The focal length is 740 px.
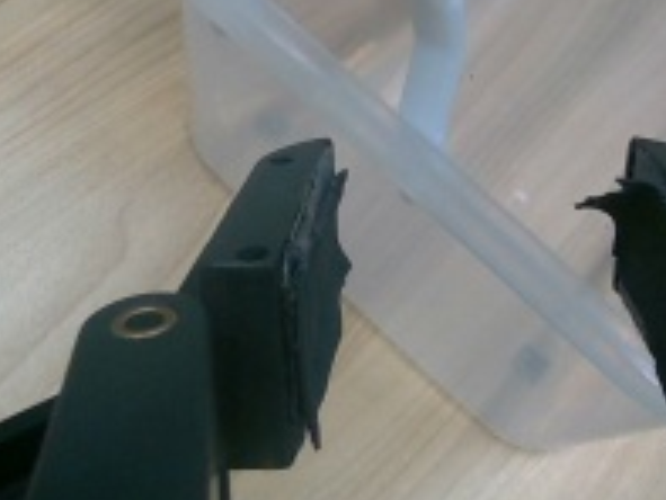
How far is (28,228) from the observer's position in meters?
0.23

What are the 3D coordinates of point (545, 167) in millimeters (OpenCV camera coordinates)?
(81, -31, 271)

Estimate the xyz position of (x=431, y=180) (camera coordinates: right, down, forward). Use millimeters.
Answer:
(20, -14, 147)

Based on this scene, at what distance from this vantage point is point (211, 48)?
0.624ft

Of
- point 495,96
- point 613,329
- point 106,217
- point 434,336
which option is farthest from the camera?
point 495,96

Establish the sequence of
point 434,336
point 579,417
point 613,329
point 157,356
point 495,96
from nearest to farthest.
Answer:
point 157,356
point 613,329
point 579,417
point 434,336
point 495,96

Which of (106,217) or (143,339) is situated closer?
(143,339)

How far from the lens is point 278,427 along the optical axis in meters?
0.09

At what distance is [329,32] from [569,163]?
0.344 ft

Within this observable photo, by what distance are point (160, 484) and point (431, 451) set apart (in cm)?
18.2

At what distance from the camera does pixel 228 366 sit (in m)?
0.08

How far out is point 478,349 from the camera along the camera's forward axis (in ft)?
0.66

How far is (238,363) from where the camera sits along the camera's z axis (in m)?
0.08

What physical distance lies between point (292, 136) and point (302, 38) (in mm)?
44

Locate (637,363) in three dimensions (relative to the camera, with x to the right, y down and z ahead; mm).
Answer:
(60, 22, 139)

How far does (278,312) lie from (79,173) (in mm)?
182

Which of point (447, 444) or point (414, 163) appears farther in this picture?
point (447, 444)

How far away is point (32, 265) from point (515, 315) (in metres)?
0.14

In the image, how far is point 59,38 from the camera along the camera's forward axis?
26.0cm

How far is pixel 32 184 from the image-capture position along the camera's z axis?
240 mm

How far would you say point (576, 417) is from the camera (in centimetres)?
19.3

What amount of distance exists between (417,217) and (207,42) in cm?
7.1
